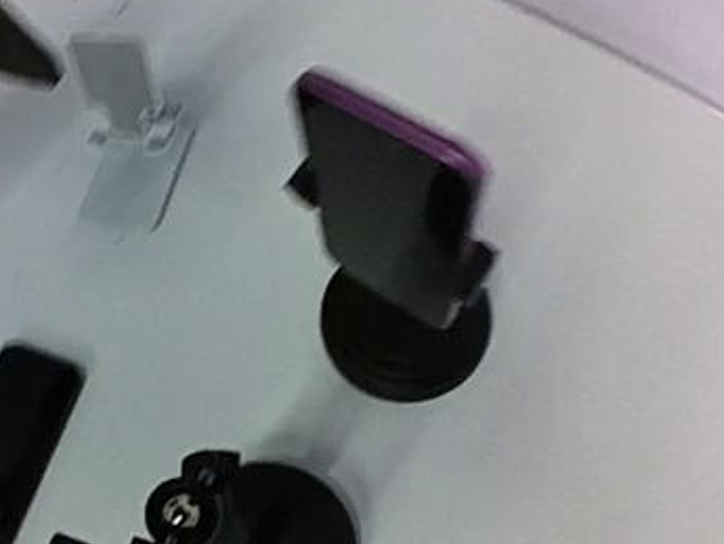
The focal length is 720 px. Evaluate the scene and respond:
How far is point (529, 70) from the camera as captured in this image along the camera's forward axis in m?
0.563

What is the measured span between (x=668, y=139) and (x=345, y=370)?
313 mm

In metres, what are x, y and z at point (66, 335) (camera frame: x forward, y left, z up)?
(0.473, 0.206, -0.043)

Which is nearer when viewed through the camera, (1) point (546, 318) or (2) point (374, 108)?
(2) point (374, 108)

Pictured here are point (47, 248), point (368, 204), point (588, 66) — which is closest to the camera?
point (368, 204)

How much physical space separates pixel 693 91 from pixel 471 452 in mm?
359

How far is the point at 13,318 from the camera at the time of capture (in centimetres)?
48.0

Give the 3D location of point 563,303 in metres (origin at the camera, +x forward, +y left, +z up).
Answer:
(0.474, -0.136, -0.020)

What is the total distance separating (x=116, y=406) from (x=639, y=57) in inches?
20.20

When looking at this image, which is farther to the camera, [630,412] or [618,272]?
[618,272]

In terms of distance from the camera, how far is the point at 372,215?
276mm

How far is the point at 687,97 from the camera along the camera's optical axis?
1.803 feet

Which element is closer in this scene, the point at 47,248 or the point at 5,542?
the point at 5,542

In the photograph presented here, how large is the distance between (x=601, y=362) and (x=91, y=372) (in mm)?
340

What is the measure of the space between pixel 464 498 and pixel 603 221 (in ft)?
0.719

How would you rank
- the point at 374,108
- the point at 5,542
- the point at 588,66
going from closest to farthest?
the point at 374,108, the point at 5,542, the point at 588,66

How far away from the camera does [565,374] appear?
45.3 cm

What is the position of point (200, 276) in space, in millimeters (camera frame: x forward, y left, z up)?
(491, 112, -3)

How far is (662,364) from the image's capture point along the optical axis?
1.488 ft

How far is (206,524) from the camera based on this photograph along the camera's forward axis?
230 mm

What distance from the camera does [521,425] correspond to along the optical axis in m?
0.439

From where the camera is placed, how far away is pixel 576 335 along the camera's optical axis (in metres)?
0.464

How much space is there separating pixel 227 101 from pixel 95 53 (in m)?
0.123
